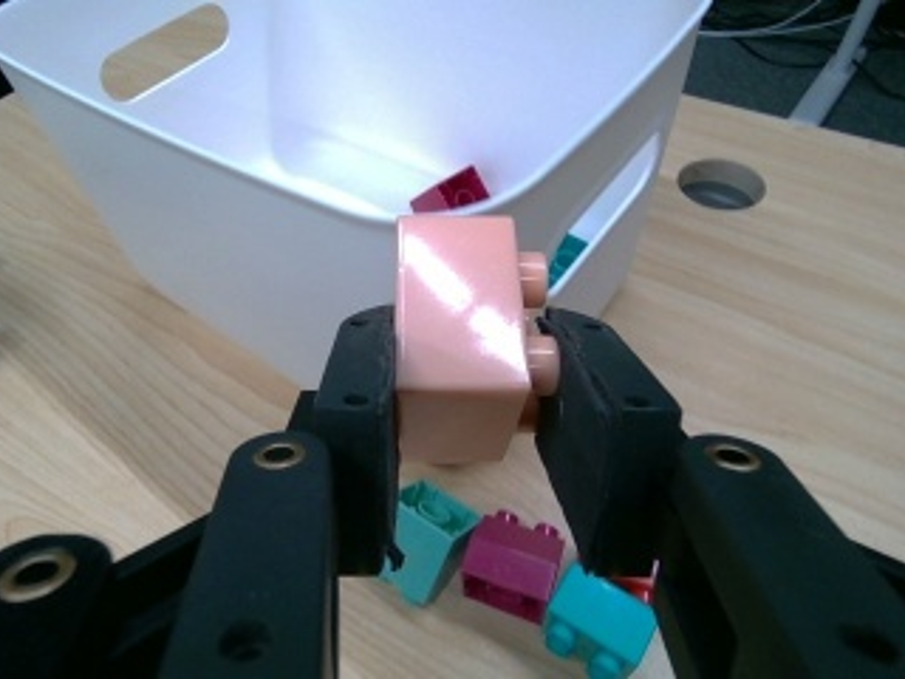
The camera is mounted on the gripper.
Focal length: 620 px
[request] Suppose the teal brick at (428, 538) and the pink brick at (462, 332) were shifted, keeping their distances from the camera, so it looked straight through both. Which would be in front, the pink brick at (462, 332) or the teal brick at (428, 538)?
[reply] The pink brick
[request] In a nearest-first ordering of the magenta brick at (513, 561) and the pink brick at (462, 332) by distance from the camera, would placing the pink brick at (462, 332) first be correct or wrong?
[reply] Correct
